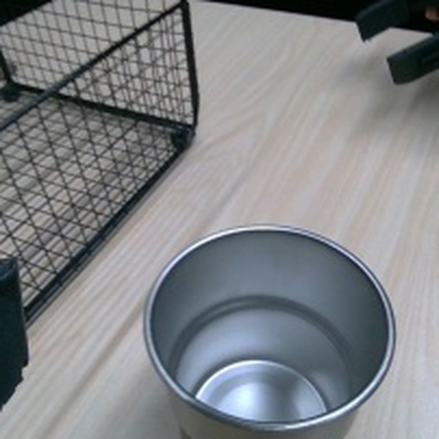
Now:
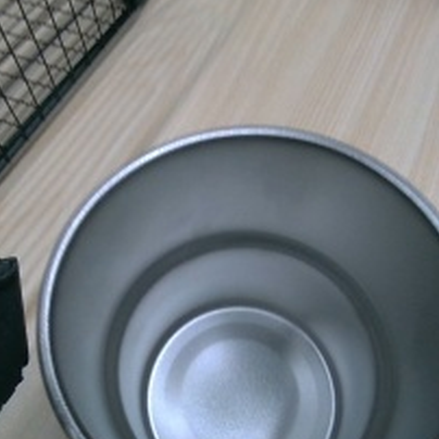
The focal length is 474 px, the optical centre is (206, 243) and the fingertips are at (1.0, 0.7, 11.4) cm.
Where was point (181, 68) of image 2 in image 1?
[216, 192]
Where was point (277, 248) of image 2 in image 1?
[284, 309]
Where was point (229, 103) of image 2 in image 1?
[251, 217]
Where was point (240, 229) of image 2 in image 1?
[259, 294]
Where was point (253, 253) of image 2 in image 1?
[268, 313]
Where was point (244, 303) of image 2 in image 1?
[262, 357]
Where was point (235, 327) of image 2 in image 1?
[256, 374]
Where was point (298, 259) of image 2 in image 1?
[298, 317]
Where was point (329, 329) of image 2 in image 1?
[320, 371]
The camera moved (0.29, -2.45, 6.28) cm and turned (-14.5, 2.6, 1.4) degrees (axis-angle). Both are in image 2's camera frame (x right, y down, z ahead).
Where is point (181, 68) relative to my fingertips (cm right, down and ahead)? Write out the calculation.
Same point in image 1: (216, 192)
Lens distortion: small
Without the rotation = (216, 192) rotated by (14.5, -2.6, -1.4) degrees = (191, 64)
Disparity in x = 191 - 181 = 10 px
Pixels from centre = 191 - 206 = -15 px
Depth = (focal length * move right - pixels from centre * move ahead) / disparity = (474 * 0.29 - (-15) * 6.28) / 10 = (137.46 - (-94.2)) / 10 = 231.66 / 10 = 23.2 cm
Right of the camera = (x - centre x) * depth / focal length = (181 - 206) * 23.2 / 474 = -1.2 cm
Down from the camera = (y - centre y) * depth / focal length = (68 - 243) * 23.2 / 474 = -8.6 cm
From the fingertips = (right, down, depth) - fingertips = (-1.2, -8.6, 23.2) - (1.0, 0.7, 11.4) = (-2.2, -9.3, 11.8) cm
Between the fingers? no
